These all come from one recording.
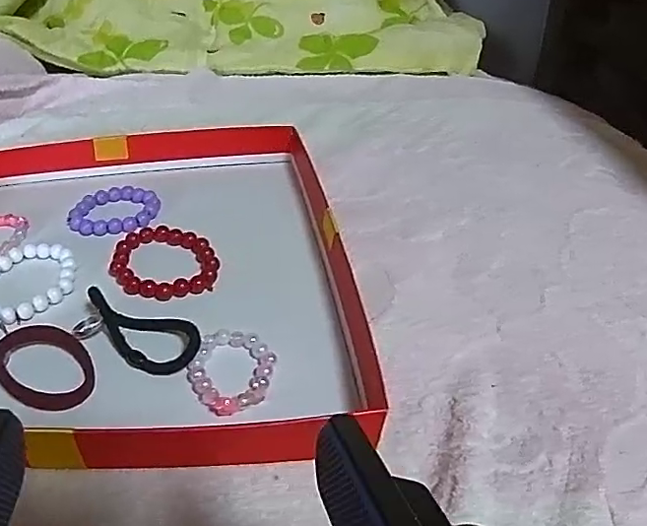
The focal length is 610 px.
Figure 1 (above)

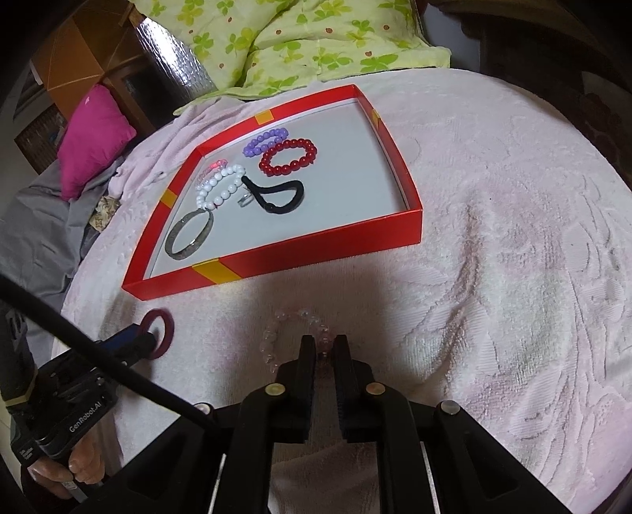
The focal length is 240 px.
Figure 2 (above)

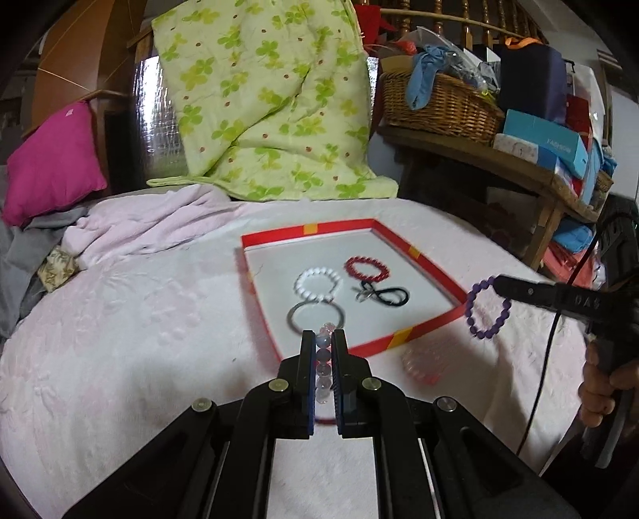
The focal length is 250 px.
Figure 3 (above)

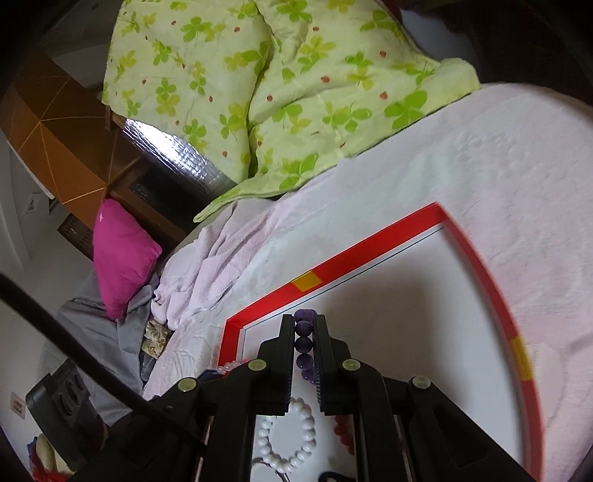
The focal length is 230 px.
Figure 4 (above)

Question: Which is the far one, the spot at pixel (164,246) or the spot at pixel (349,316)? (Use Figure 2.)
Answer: spot at pixel (164,246)

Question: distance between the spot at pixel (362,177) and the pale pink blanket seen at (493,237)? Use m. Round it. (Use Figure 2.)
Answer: 0.11

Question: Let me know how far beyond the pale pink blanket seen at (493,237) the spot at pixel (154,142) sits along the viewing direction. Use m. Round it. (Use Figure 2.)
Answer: 0.33

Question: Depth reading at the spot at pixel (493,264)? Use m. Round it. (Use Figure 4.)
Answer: 0.12

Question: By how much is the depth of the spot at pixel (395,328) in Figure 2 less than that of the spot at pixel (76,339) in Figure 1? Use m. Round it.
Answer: 0.16

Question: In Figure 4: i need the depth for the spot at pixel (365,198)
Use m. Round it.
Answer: 0.27

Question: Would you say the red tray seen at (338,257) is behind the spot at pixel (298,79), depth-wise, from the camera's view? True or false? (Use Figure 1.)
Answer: false

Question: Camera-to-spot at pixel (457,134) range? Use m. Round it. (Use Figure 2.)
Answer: 0.19

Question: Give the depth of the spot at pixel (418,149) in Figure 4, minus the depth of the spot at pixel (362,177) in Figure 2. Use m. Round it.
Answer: 0.07

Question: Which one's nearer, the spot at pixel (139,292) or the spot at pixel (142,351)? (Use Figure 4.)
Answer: spot at pixel (142,351)

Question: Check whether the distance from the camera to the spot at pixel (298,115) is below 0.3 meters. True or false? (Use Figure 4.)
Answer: false

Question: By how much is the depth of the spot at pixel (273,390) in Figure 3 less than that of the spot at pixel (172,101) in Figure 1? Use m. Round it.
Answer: 0.50

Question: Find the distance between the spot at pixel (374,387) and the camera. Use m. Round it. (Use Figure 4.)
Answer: 0.06

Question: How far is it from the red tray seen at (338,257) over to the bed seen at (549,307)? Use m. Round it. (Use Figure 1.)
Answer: 0.14

